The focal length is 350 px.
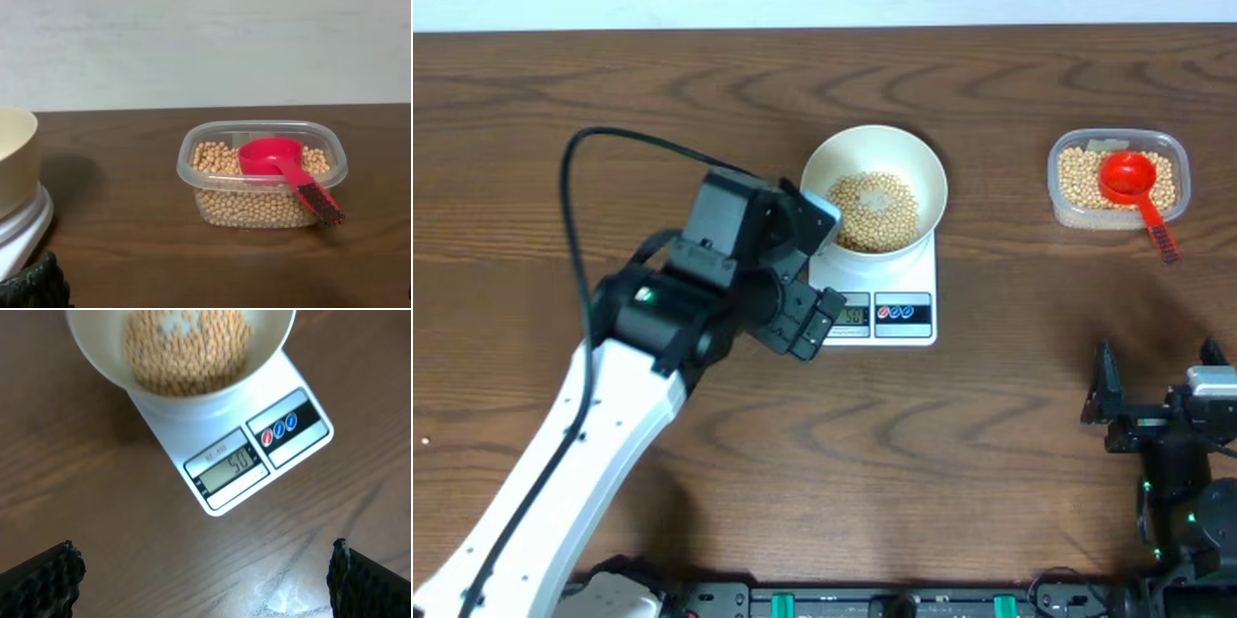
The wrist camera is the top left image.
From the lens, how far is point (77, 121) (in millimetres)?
600

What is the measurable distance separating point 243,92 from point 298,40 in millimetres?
122

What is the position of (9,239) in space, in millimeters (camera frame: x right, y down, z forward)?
(-175, 77, 325)

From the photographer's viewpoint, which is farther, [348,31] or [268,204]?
[348,31]

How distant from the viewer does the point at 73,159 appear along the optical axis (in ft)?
1.62

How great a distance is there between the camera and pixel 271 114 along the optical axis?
58.6cm

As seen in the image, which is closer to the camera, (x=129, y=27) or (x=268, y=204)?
(x=268, y=204)

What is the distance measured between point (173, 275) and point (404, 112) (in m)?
0.48

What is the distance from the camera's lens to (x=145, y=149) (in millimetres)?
504

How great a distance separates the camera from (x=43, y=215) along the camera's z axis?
1.170 feet

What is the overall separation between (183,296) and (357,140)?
0.34 meters

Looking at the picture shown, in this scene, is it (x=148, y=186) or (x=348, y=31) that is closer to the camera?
(x=148, y=186)

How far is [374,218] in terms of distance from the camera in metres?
0.35

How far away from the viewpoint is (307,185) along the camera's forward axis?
274 millimetres

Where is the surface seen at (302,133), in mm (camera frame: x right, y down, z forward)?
(107, -23, 381)

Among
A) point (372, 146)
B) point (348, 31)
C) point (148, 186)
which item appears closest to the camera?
point (148, 186)

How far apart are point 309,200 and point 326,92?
394 mm

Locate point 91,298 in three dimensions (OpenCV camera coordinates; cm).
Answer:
(-9.3, 11.9, 29.2)

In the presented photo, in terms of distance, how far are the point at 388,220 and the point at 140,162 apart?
307mm

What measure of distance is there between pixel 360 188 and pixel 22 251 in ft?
1.16

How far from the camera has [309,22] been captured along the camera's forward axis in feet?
1.79

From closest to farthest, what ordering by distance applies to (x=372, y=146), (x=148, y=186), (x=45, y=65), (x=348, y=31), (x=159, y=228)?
1. (x=159, y=228)
2. (x=148, y=186)
3. (x=372, y=146)
4. (x=348, y=31)
5. (x=45, y=65)

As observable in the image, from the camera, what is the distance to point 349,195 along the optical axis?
38.4cm
